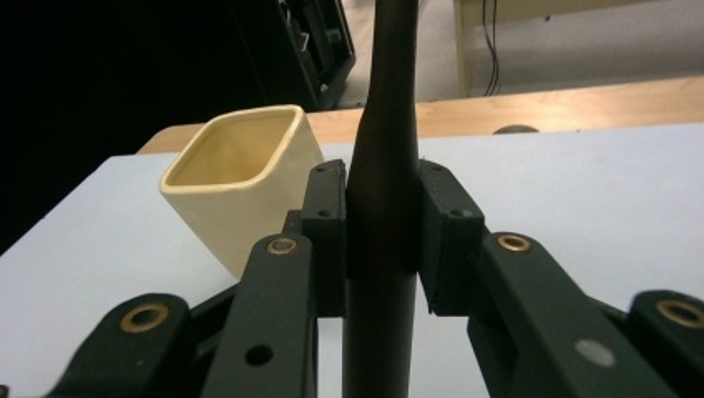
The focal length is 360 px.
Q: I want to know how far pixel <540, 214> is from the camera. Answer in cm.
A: 26.3
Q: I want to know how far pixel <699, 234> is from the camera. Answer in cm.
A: 22.0
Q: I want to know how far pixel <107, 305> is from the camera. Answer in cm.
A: 31.6
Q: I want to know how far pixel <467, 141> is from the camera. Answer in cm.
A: 34.5
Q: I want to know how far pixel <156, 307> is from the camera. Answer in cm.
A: 6.2
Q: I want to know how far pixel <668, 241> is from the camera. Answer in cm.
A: 22.2
